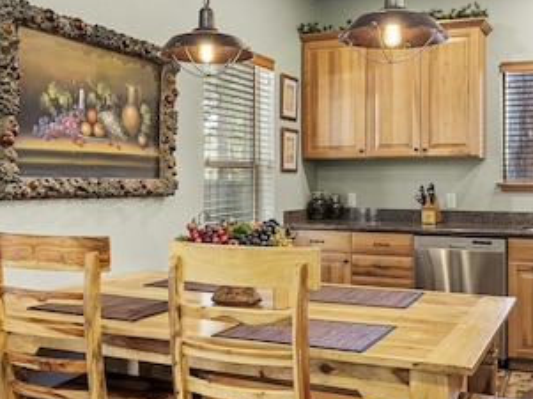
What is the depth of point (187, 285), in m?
2.768
